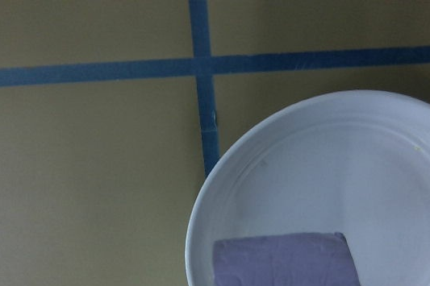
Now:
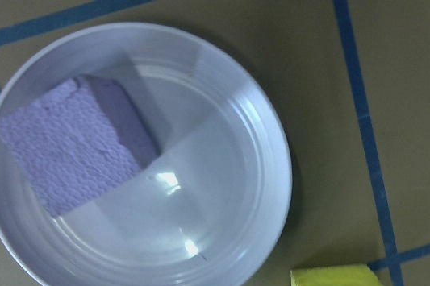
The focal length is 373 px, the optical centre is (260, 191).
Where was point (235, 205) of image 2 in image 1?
[409, 283]
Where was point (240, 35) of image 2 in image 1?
out of view
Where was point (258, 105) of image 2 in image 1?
out of view
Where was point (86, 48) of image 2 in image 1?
[338, 106]
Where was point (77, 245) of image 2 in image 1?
out of view
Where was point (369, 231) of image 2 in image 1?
out of view
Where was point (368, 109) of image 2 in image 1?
out of view
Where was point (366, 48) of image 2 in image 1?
out of view
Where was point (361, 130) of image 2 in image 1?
out of view
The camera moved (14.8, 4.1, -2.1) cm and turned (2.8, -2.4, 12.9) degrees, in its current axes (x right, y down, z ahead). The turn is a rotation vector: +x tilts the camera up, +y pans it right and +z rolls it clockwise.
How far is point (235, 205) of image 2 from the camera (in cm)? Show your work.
In image 1: (409, 283)
Lens distortion: small
Corrected for the turn = (409, 283) rotated by (-2.8, 2.4, -12.9) degrees = (449, 266)
Shift in x = 449 - 235 = 214 px
Pixels from centre = 449 - 260 = 189 px
Depth = (focal length × move right - pixels from centre × move ahead) / shift = (373 × 14.8 - 189 × (-2.1)) / 214 = (5520.4 - (-396.9)) / 214 = 5917.3 / 214 = 27.7 cm
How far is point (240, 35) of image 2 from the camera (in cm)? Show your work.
In image 1: out of view, so can't triangulate
Depth ≈ 25.3 cm
